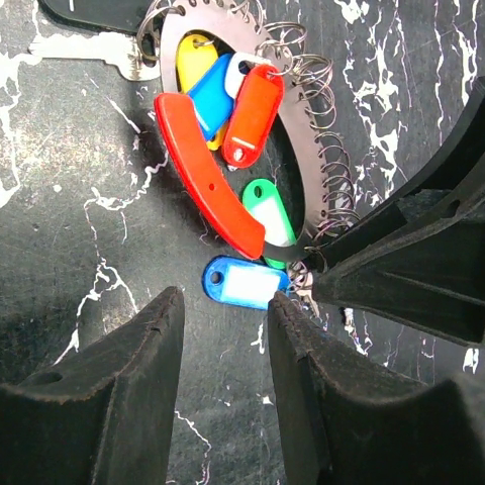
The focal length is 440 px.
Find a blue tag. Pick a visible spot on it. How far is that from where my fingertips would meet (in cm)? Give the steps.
Where the fingertips would meet: at (223, 298), depth ≈ 14.9 cm
Blue tag: at (212, 101), depth ≈ 19.3 cm
Forward = object depth − fingertip depth = 19.3 − 14.9 = 4.4 cm
Right of the fingertips ≈ -0.6 cm
Down from the fingertips ≈ -8.2 cm
Total distance = √(forward² + right² + down²) = √(4.4² + (-0.6)² + (-8.2)²) = 9.3 cm
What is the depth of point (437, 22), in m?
0.30
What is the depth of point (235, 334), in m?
0.22
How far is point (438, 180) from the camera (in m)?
0.21
